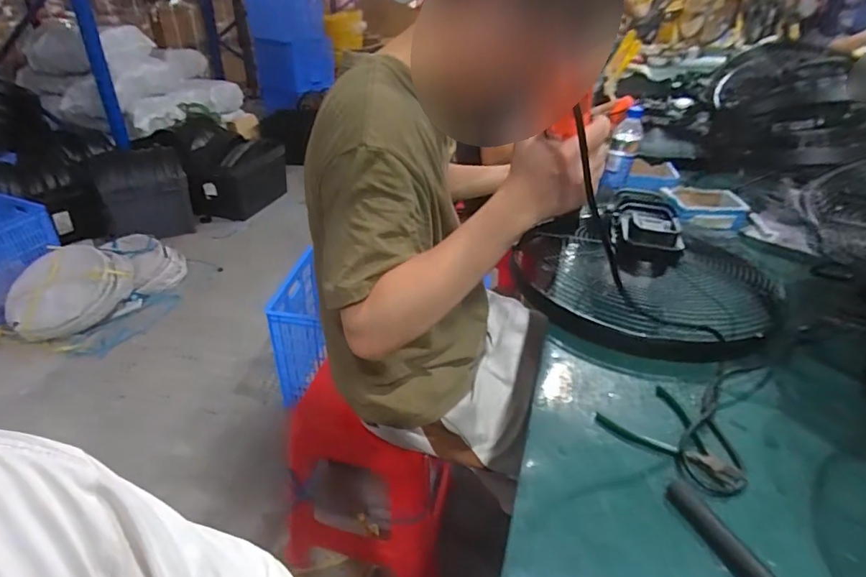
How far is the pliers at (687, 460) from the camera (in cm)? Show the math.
Edges: (598, 411), (735, 495)
Actual span parallel to the image plane ≈ 20.1 cm
Span in the image = √((735 − 598)² + (495 − 411)²) = 161 px
Focal length ≈ 480 px
Distance = focal length × actual span / span in the image = 480 × 20.1 / 161 = 59.9 cm
